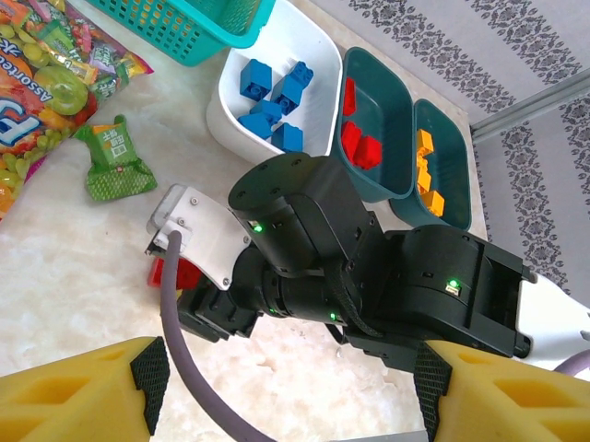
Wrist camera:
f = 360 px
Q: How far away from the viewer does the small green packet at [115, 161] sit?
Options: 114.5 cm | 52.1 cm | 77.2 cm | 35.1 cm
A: 35.1 cm
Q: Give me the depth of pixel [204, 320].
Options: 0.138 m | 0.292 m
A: 0.292 m
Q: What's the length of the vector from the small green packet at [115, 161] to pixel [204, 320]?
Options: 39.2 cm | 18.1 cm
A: 18.1 cm
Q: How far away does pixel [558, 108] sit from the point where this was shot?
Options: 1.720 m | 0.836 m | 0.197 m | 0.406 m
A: 0.836 m
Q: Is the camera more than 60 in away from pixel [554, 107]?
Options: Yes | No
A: No
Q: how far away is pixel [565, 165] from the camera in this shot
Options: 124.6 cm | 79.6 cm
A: 79.6 cm
